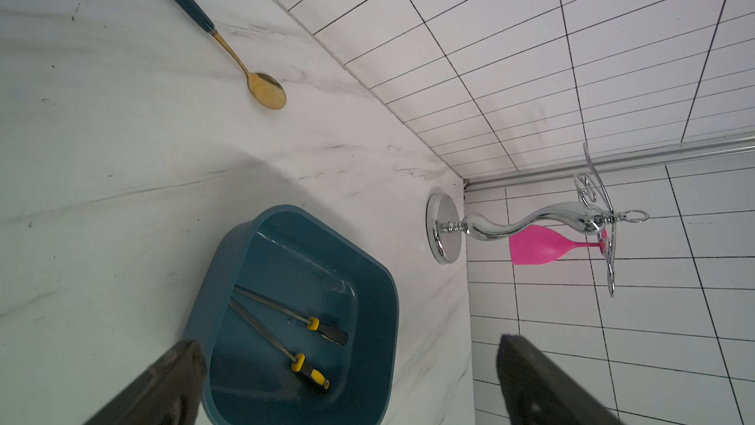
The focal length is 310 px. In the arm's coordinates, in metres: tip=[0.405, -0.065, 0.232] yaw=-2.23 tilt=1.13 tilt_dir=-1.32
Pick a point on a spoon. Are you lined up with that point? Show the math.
Spoon: pixel (266, 88)
Spot straight below the gripper: (96, 313)
Error right in the image ≈ 0.117 m
Error up in the image ≈ 0.224 m
Image right, in the arm's axes = (cos(yaw), sin(yaw)) = (cos(-2.23), sin(-2.23)) = (-0.612, -0.790)
Image up, in the arm's axes = (-sin(yaw), cos(yaw)) = (0.790, -0.612)
Move = error right × image right + error up × image up = 0.117 × (-0.612, -0.790) + 0.224 × (0.790, -0.612) = (0.105, -0.230) m
New position = tip + move = (0.405, -0.065) + (0.105, -0.230) = (0.510, -0.295) m
Distance to move = √(0.105² + (-0.230)²) = 0.253 m
Lined up (within 0.02 m)? 0.253 ≥ 0.02, so no
